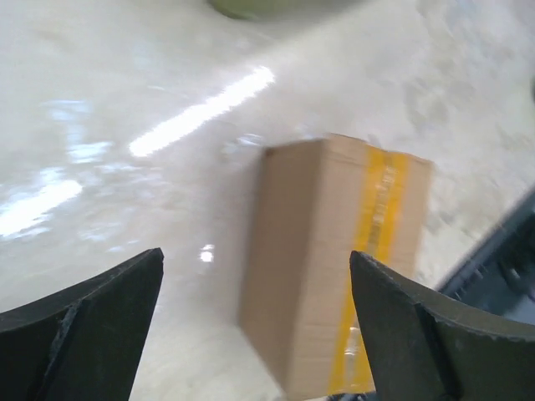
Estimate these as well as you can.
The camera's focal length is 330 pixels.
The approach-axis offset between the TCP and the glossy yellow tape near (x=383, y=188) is 102 millimetres.
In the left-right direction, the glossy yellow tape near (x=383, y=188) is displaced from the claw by 98 millimetres to the right.
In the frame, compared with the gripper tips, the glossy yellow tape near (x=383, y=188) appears higher.
